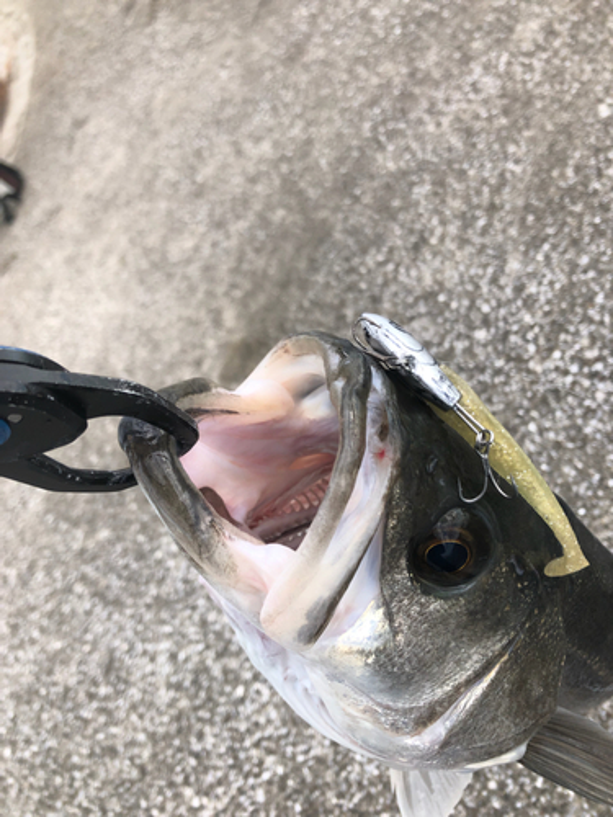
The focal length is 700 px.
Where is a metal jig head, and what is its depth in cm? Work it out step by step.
Location: (424, 383)
Edges: (365, 312), (515, 495)
Size in pixels = √((515 − 365)² + (495 − 312)²) = 237 px
Actual size ≈ 6.4 cm
Distance from the camera = focal length × actual size / size in pixels = 700 × 6.4 / 237 = 18.9 cm
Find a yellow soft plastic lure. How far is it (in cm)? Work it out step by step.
Location: (471, 427)
Edges: (366, 312), (586, 564)
Size in pixels = √((586 − 366)² + (564 − 312)²) = 335 px
Actual size ≈ 9.2 cm
Distance from the camera = focal length × actual size / size in pixels = 700 × 9.2 / 335 = 19.2 cm
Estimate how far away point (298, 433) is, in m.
0.231
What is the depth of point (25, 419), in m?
0.170
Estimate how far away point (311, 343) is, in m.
0.206
